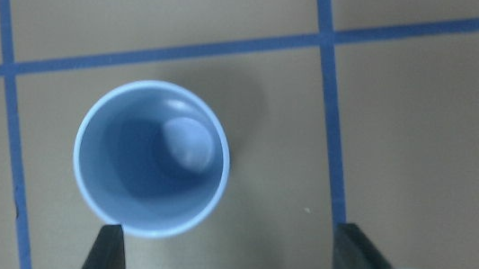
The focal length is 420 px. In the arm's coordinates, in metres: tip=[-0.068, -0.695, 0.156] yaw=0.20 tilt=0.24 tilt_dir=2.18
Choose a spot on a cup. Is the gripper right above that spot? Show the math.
Cup: pixel (152, 150)
Where the gripper would land: (239, 196)
Error right in the image ≈ -0.062 m
Error up in the image ≈ 0.034 m
Image right, in the arm's axes = (cos(yaw), sin(yaw)) = (cos(0.20), sin(0.20)) = (0.980, 0.199)
Image up, in the arm's axes = (-sin(yaw), cos(yaw)) = (-0.199, 0.980)
Move = error right × image right + error up × image up = -0.062 × (0.980, 0.199) + 0.034 × (-0.199, 0.980) = (-0.068, 0.021) m
New position = tip + move = (-0.068, -0.695) + (-0.068, 0.021) = (-0.136, -0.674) m
Distance to move = √((-0.068)² + 0.021²) = 0.071 m
Lined up (within 0.02 m)? 0.071 ≥ 0.02, so no
